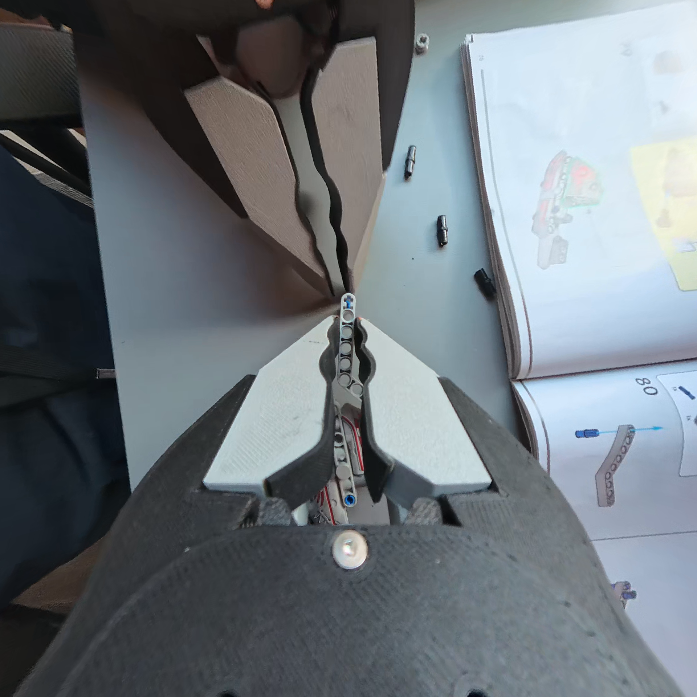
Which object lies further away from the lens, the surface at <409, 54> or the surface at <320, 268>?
The surface at <320, 268>
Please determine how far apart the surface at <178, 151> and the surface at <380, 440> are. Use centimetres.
11.6 cm
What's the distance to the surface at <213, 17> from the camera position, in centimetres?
8.1 cm
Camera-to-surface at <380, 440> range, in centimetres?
7.4 cm
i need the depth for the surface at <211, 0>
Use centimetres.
7.9 cm
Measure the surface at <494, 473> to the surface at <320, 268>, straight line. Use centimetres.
11.3 cm
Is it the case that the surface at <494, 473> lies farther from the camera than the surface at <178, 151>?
Nope
